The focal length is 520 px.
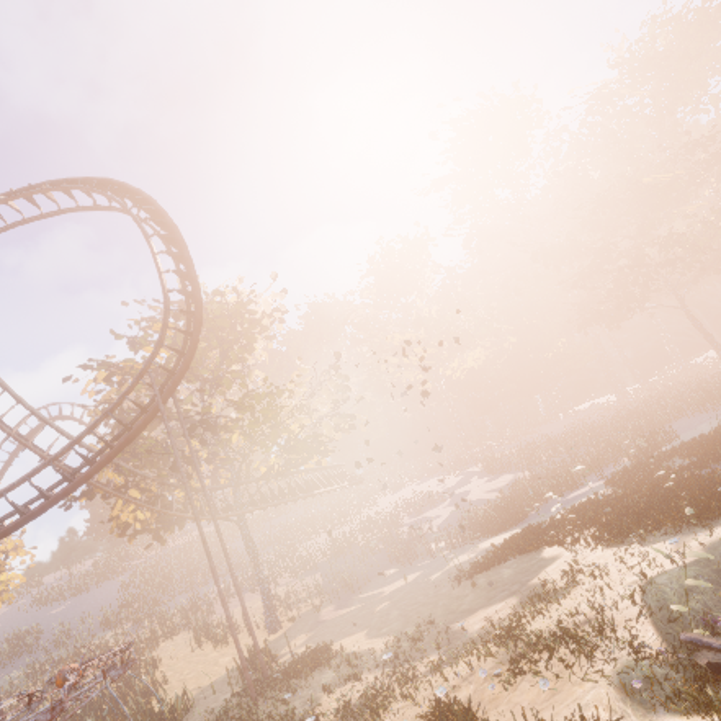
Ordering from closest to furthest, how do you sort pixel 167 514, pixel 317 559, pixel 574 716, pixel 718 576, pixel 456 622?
pixel 574 716, pixel 718 576, pixel 456 622, pixel 167 514, pixel 317 559

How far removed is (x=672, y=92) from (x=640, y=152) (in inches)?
242

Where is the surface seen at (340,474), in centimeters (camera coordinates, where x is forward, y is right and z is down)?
(4229, -165, 897)

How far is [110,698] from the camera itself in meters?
26.6

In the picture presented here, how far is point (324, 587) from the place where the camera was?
33055 mm

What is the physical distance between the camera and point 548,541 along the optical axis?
20.6 meters

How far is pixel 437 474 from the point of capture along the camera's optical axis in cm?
5747

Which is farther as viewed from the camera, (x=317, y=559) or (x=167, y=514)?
(x=317, y=559)

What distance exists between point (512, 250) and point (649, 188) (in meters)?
16.7

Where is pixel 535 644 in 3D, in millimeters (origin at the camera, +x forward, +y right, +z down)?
(11827, 3723, 6058)

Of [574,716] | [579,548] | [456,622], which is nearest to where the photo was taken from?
[574,716]

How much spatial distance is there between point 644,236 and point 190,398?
44.5 m

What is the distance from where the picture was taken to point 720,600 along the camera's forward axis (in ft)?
35.8

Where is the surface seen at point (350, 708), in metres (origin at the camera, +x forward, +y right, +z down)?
(13.84, -0.29, 8.75)

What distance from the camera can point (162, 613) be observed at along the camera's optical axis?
126 feet

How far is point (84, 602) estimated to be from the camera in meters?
53.9

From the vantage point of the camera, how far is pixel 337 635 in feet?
74.7

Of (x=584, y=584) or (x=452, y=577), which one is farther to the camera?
(x=452, y=577)

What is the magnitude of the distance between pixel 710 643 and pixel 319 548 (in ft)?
114

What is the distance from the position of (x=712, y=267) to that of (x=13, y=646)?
72035 mm

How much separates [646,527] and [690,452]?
1179 cm

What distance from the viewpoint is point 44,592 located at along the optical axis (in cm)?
6339
